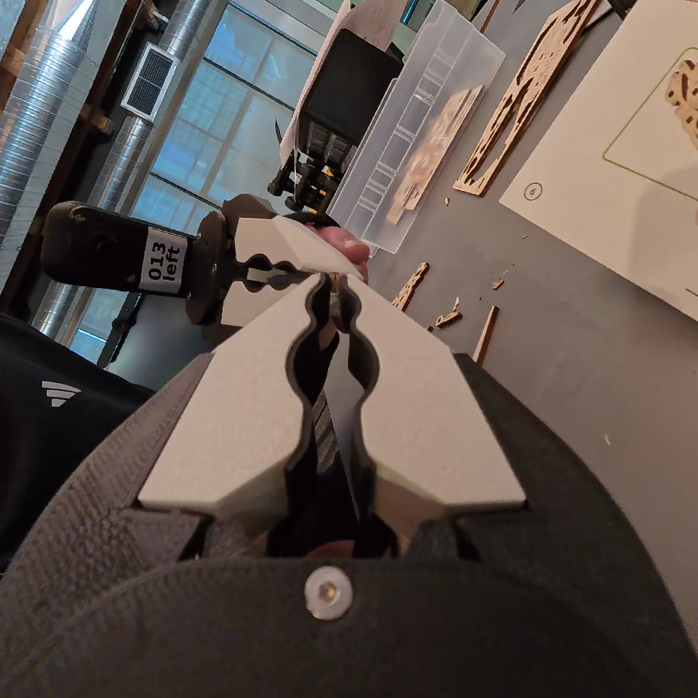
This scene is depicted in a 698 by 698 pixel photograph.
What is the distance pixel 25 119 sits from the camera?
258.5 cm

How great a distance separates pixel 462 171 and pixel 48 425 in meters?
0.409

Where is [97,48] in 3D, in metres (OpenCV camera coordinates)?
(-1.886, -2.265, 2.750)

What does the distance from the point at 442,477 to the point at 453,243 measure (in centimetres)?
31.5

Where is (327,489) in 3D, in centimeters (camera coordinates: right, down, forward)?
(-2.0, 12.0, 36.2)

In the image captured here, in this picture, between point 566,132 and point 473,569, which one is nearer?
point 473,569

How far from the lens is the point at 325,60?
0.656 metres

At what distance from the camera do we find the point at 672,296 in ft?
0.396

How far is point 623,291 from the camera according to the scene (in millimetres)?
160

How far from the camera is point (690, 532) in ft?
0.363

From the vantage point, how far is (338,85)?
0.668 meters

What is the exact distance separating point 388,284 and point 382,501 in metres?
0.438

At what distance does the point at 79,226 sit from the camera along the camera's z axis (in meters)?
0.204

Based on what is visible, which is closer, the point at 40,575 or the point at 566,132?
the point at 40,575

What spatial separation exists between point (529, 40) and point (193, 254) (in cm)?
41.4

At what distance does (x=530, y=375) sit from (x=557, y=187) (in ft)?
0.283

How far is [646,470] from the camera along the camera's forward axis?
12.7 centimetres

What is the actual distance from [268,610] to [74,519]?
0.034 metres

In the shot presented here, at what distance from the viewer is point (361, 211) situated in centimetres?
49.7

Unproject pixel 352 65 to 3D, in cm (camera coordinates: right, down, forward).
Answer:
(0.5, -49.9, 66.3)
